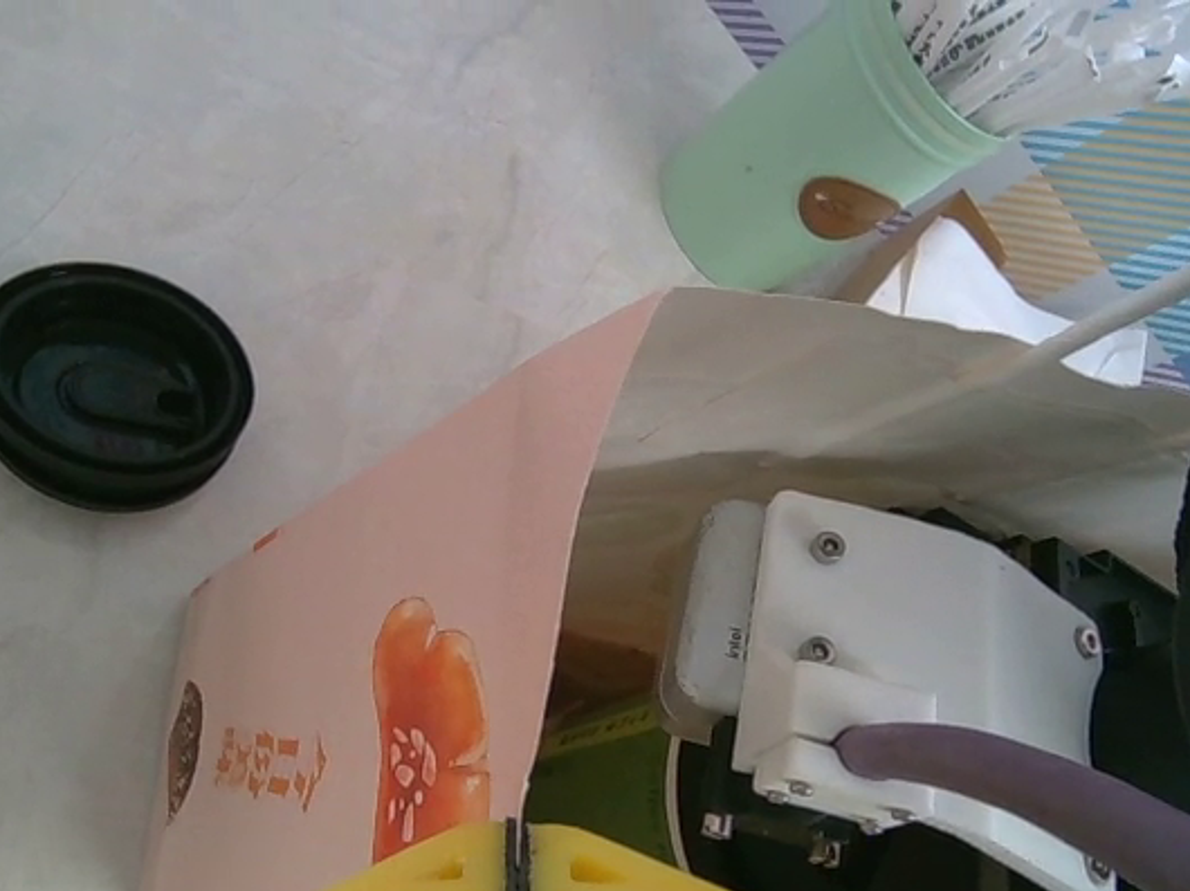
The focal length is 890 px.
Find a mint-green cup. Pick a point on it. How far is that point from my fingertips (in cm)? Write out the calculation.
Where the fingertips would meet: at (520, 875), depth ≈ 9.3 cm
Mint-green cup: at (836, 135), depth ≈ 42.1 cm
Forward = object depth − fingertip depth = 42.1 − 9.3 = 32.8 cm
Right of the fingertips ≈ 15.5 cm
Down from the fingertips ≈ -23.0 cm
Total distance = √(forward² + right² + down²) = √(32.8² + 15.5² + (-23.0)²) = 43.0 cm
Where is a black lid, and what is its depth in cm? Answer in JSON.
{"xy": [108, 382], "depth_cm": 31.0}
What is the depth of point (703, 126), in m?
0.501
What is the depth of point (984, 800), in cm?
9.9
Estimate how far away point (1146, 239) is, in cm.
60.3
